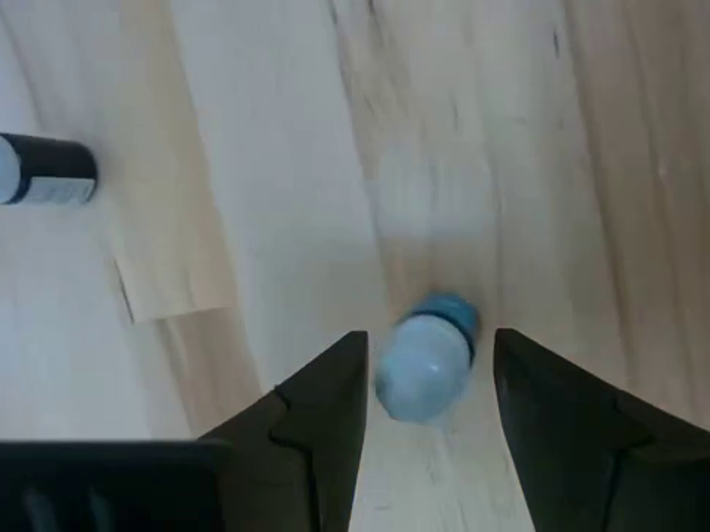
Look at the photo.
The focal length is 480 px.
<question>Should the jaws be shifted right to match up with the dark bottle at (11, 167)?</question>
<answer>No.</answer>
<question>What's the distance to the dark bottle at (11, 167) from the camera position? Use m. Digits only.</question>
<answer>0.119</answer>
<question>how far from the white cap at (423, 362) are the gripper tips right now
Use m. Digits only.</question>
<answer>0.016</answer>
